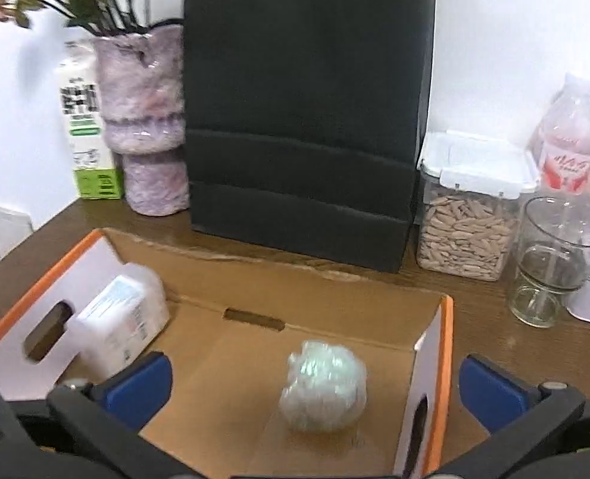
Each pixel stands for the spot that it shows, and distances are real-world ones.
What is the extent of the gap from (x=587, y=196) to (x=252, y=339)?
37.1 centimetres

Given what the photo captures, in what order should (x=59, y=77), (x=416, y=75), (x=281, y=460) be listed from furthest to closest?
1. (x=59, y=77)
2. (x=416, y=75)
3. (x=281, y=460)

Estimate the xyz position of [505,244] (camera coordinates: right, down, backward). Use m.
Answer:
(0.212, 0.004, -0.412)

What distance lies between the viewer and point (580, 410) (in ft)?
0.238

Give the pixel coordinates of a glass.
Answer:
(549, 263)

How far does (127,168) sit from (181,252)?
222 millimetres

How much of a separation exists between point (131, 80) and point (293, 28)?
0.641ft

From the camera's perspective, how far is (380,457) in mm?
283

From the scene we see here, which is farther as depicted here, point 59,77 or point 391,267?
point 59,77

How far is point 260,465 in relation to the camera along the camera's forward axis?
28.2 centimetres

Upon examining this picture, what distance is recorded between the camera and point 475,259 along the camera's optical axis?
433 mm

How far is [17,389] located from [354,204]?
1.177 ft

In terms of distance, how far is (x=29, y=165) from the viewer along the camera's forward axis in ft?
2.622

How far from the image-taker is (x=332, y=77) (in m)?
0.385

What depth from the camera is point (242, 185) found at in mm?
484

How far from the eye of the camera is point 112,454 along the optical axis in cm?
6.2

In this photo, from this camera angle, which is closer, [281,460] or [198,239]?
[281,460]

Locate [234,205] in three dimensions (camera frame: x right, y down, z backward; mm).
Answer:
(-69, -39, -500)
